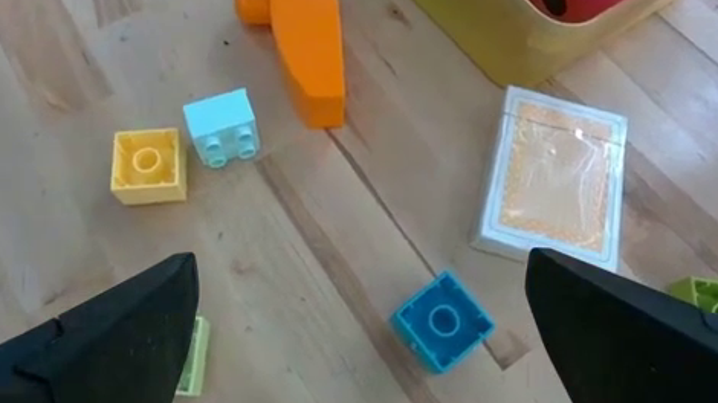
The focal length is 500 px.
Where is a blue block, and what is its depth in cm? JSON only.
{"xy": [440, 321], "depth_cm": 21.9}
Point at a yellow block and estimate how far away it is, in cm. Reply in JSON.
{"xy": [148, 180], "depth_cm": 24.1}
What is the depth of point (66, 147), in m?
0.266
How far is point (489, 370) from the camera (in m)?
0.229
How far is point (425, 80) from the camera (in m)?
0.291
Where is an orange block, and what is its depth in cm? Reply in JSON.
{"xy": [287, 0], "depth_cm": 26.9}
